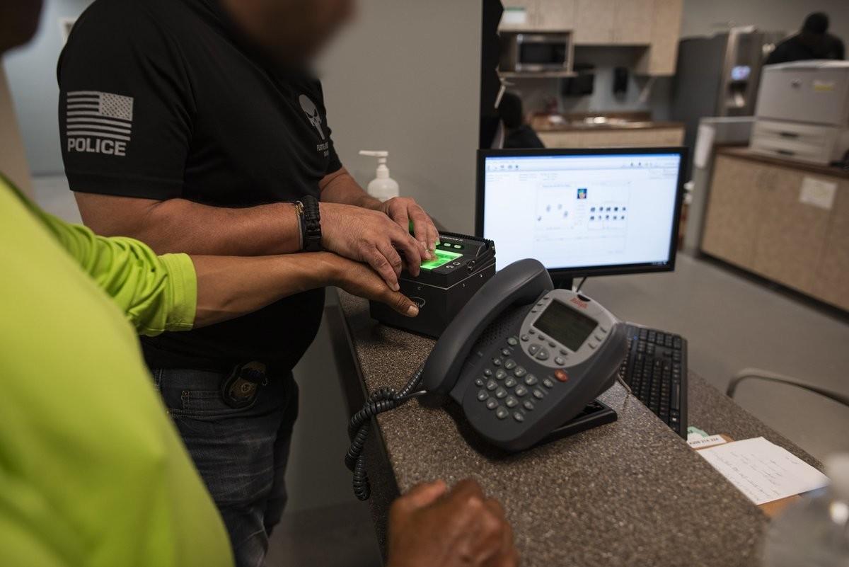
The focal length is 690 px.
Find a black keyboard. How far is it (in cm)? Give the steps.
Position in the image: (658, 374)
Opposite edges: (642, 327), (684, 438)
Apparent size = √((684 - 642)² + (438 - 327)²) = 119 px
Actual size ≈ 21.9 cm
Distance = focal length · actual size / apparent size = 690 · 21.9 / 119 = 127.0 cm
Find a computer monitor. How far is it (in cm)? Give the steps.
Position in the image: (582, 207)
Opposite edges: (477, 204), (679, 212)
Apparent size = √((679 - 477)² + (212 - 204)²) = 202 px
Actual size ≈ 41.6 cm
Distance = focal length · actual size / apparent size = 690 · 41.6 / 202 = 142.1 cm
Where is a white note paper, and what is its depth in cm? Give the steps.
Position in the image: (763, 469)
Opposite edges: (699, 452), (824, 485)
Apparent size = √((824 - 699)² + (485 - 452)²) = 129 px
Actual size ≈ 18.6 cm
Distance = focal length · actual size / apparent size = 690 · 18.6 / 129 = 99.5 cm
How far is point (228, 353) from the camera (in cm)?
103.5
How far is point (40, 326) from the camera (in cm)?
52.5
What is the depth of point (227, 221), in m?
0.922
